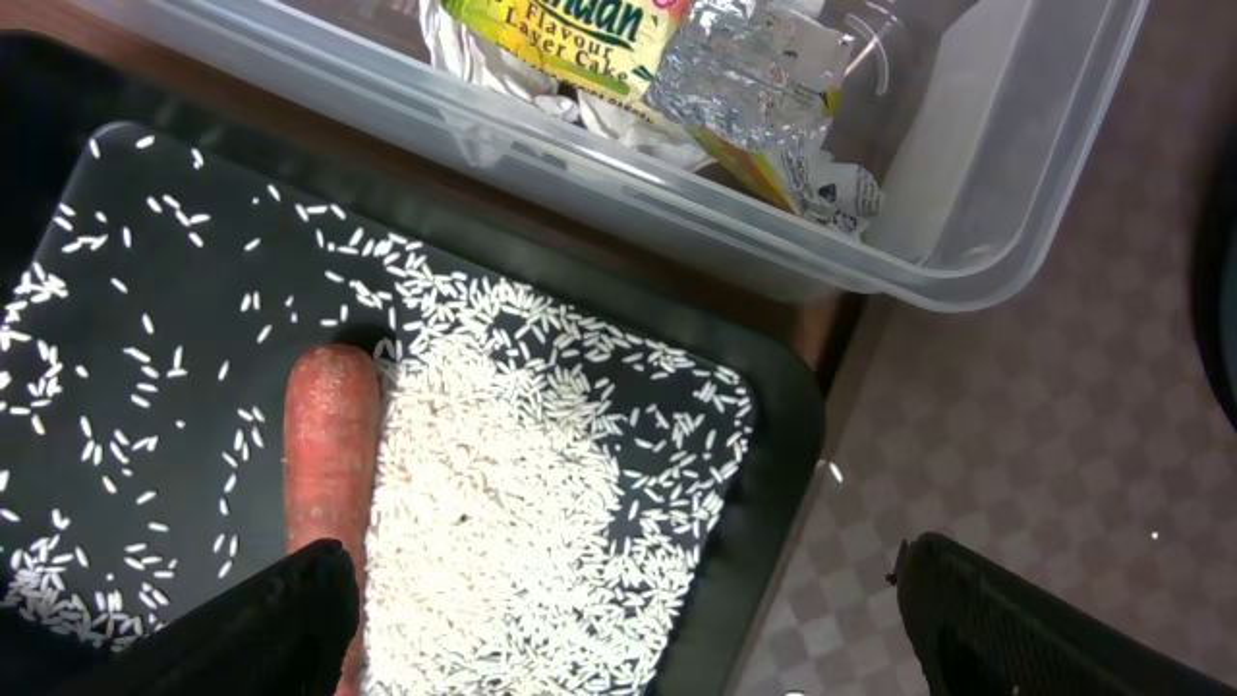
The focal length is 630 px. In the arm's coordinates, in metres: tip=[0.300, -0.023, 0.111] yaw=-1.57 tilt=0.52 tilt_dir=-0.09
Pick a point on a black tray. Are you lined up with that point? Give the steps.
Black tray: at (115, 290)
Where the gripper would land: (600, 470)
Error right in the image ≈ -0.165 m
Error up in the image ≈ 0.058 m
Image right, in the arm's axes = (cos(yaw), sin(yaw)) = (cos(-1.57), sin(-1.57)) = (0.001, -1.000)
Image up, in the arm's axes = (-sin(yaw), cos(yaw)) = (1.000, 0.001)
Move = error right * image right + error up * image up = -0.165 * (0.001, -1.000) + 0.058 * (1.000, 0.001) = (0.058, 0.165) m
New position = tip + move = (0.300, -0.023) + (0.058, 0.165) = (0.358, 0.142) m
Length of the move = sqrt(0.058^2 + 0.165^2) = 0.175 m
Lined up (within 0.02 m)? 0.175 >= 0.02, so no
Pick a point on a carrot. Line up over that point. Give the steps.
Carrot: at (329, 455)
Where the gripper would land: (600, 470)
Error right in the image ≈ -0.081 m
Error up in the image ≈ 0.007 m
Image right, in the arm's axes = (cos(yaw), sin(yaw)) = (cos(-1.57), sin(-1.57)) = (0.001, -1.000)
Image up, in the arm's axes = (-sin(yaw), cos(yaw)) = (1.000, 0.001)
Move = error right * image right + error up * image up = -0.081 * (0.001, -1.000) + 0.007 * (1.000, 0.001) = (0.007, 0.081) m
New position = tip + move = (0.300, -0.023) + (0.007, 0.081) = (0.307, 0.058) m
Length of the move = sqrt(0.007^2 + 0.081^2) = 0.081 m
Lined up already (within 0.02 m)? 0.081 >= 0.02, so no
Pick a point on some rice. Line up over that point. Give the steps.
Rice: at (522, 505)
Where the gripper would land: (600, 470)
Error right in the image ≈ -0.025 m
Error up in the image ≈ -0.012 m
Image right, in the arm's axes = (cos(yaw), sin(yaw)) = (cos(-1.57), sin(-1.57)) = (0.001, -1.000)
Image up, in the arm's axes = (-sin(yaw), cos(yaw)) = (1.000, 0.001)
Move = error right * image right + error up * image up = -0.025 * (0.001, -1.000) + (-0.012) * (1.000, 0.001) = (-0.012, 0.025) m
New position = tip + move = (0.300, -0.023) + (-0.012, 0.025) = (0.288, 0.002) m
Length of the move = sqrt((-0.012)^2 + 0.025^2) = 0.028 m
Lined up already (within 0.02 m)? 0.028 >= 0.02, so no
